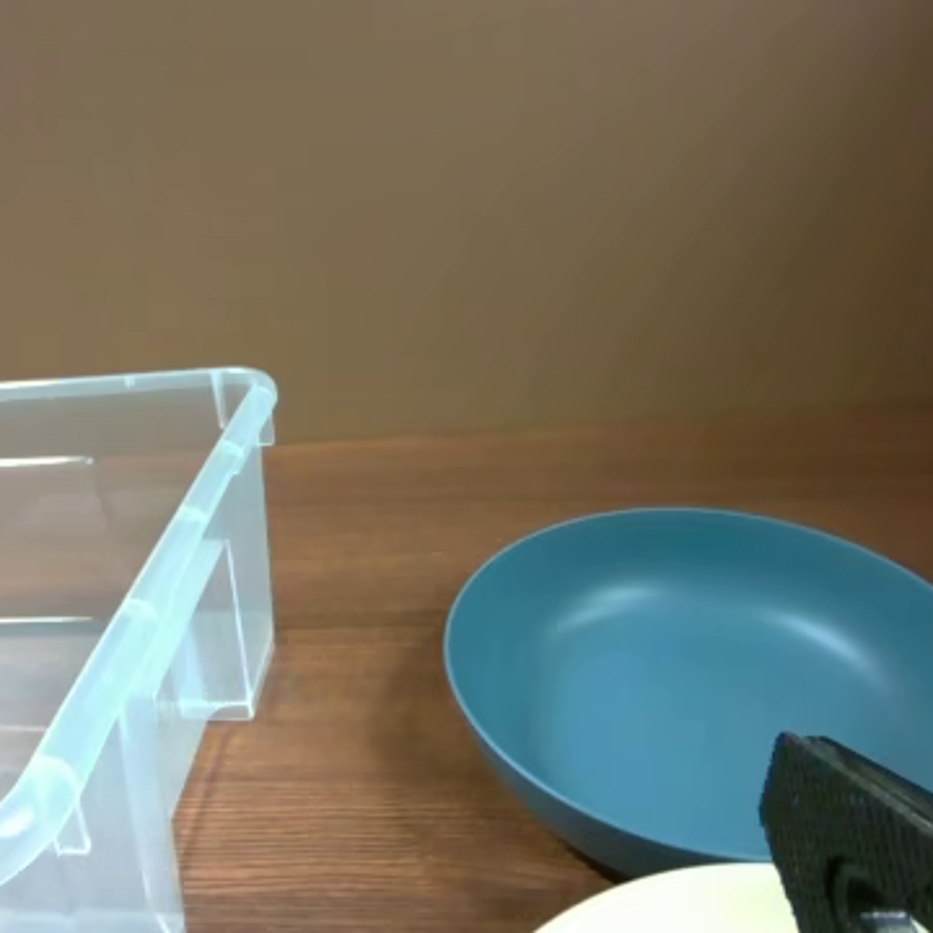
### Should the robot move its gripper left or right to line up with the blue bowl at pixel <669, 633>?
right

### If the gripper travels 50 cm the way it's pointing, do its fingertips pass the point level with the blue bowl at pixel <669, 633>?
yes

